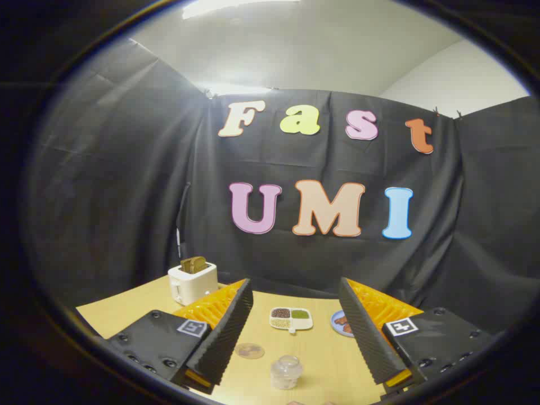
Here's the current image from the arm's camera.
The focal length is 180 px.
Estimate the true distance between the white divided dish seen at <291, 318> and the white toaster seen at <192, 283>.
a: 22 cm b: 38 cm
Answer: b: 38 cm
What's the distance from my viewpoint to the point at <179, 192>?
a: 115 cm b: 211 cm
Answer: a: 115 cm
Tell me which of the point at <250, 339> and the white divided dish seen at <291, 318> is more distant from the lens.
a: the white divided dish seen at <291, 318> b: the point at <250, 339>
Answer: a: the white divided dish seen at <291, 318>
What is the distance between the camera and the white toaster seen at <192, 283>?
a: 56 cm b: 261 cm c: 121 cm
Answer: a: 56 cm
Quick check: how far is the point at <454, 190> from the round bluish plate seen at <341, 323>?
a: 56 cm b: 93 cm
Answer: b: 93 cm
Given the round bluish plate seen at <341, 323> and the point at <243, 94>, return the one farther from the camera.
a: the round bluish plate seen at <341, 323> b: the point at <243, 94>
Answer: b: the point at <243, 94>
